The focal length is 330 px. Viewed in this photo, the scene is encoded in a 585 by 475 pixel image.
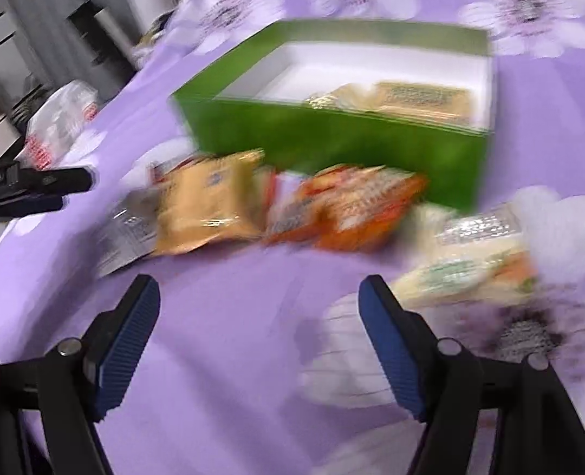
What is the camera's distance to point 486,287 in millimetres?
160

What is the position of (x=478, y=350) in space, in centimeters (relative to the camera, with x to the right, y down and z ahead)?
(10.4, 6.6, 15.8)

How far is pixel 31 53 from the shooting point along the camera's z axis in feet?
4.957

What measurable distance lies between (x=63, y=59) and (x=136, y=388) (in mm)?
2218

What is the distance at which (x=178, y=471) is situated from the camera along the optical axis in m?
0.148

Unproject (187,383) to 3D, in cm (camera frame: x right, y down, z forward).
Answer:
(-6.2, 9.2, 18.5)

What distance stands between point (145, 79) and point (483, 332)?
0.621 m

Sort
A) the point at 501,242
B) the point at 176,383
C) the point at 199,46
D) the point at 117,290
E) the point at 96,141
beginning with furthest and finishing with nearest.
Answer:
the point at 199,46, the point at 96,141, the point at 117,290, the point at 176,383, the point at 501,242

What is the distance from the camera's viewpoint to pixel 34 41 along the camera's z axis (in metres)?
1.430

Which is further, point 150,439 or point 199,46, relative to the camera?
point 199,46

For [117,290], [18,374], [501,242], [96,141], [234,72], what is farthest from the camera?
[96,141]

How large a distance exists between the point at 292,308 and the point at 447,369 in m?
0.141

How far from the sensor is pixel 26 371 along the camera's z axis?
0.061 metres

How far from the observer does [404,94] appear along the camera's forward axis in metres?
0.288

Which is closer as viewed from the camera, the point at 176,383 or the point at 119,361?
the point at 119,361

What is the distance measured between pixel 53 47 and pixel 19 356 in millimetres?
2170

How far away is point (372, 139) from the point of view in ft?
0.665

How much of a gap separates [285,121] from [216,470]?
232 millimetres

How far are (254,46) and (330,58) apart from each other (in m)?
0.097

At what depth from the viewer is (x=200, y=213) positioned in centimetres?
22.5

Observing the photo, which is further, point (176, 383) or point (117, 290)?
point (117, 290)

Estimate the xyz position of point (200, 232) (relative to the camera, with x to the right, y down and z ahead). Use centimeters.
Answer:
(-6.2, -0.2, 22.0)

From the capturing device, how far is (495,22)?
0.357m
